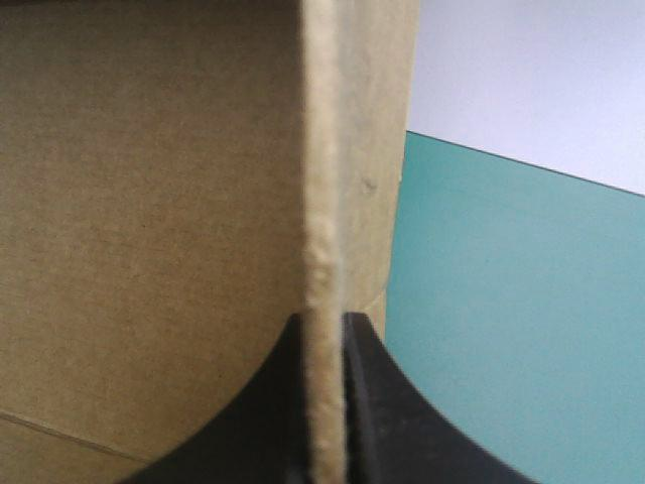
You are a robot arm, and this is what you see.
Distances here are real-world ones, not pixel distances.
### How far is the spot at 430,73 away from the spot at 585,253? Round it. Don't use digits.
ten inches

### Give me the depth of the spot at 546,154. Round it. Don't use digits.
nineteen inches

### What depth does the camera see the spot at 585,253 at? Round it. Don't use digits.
seventeen inches

